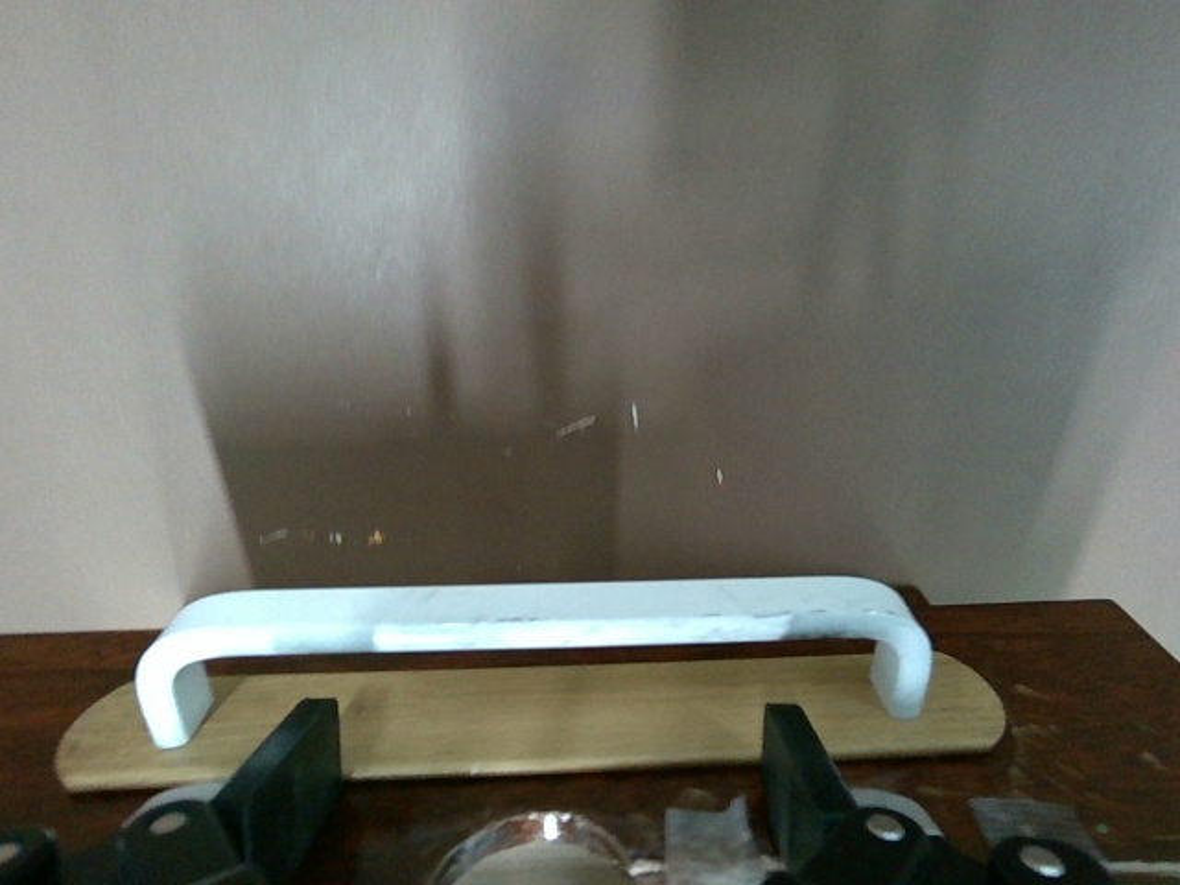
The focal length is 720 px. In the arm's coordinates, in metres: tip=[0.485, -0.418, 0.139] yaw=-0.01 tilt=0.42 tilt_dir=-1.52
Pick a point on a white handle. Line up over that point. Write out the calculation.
White handle: pixel (533, 616)
Going straight down, the gripper lands at: (557, 426)
Gap right in the picture ≈ -0.003 m
Gap up in the picture ≈ 0.016 m (measured in the arm's xy plane; from this camera angle, the point appears below the landing spot)
Picture right, in the arm's axes = (cos(yaw), sin(yaw)) = (cos(-0.01), sin(-0.01)) = (1.000, -0.010)
Picture up, in the arm's axes = (-sin(yaw), cos(yaw)) = (0.010, 1.000)
Move = gap right · picture right + gap up · picture up = -0.003 · (1.000, -0.010) + 0.016 · (0.010, 1.000) = (-0.003, 0.016) m
Target = tip + move = (0.485, -0.418) + (-0.003, 0.016) = (0.482, -0.402) m
Distance to move = √((-0.003)² + 0.016²) = 0.016 m
Lined up before moving (within 0.02 m)? 0.016 < 0.02, so yes
